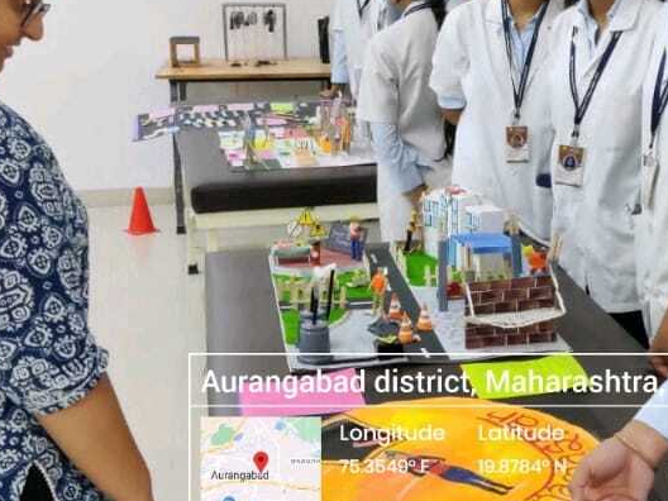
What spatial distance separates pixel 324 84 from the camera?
6.00m

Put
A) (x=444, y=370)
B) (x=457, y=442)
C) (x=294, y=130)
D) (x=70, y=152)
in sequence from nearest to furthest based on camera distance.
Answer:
(x=457, y=442) < (x=444, y=370) < (x=294, y=130) < (x=70, y=152)

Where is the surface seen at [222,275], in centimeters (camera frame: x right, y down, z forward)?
(-21, 5, 220)

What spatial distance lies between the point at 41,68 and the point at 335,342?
187 inches

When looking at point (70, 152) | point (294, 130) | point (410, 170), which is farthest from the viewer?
point (70, 152)

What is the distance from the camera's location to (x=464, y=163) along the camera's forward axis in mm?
2753

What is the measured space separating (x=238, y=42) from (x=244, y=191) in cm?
310

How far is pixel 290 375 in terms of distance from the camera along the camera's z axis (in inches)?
66.2

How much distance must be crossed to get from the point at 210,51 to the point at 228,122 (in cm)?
207

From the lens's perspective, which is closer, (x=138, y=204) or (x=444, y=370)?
(x=444, y=370)

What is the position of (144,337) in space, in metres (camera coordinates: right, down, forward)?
(-0.66, 0.30, 4.13)

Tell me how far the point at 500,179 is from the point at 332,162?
98cm

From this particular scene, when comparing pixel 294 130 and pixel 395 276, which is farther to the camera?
pixel 294 130

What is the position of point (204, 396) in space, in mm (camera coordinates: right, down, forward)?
(-183, 210, 1671)

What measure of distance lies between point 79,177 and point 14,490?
516 centimetres

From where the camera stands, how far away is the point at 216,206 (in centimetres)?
333

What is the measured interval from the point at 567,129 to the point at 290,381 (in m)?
0.97

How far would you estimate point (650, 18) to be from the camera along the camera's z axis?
2206 millimetres

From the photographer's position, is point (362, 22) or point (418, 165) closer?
point (418, 165)

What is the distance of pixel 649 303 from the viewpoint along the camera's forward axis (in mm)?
2054

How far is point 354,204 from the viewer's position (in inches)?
136

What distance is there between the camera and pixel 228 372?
5.59 ft

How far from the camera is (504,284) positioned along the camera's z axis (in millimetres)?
1725
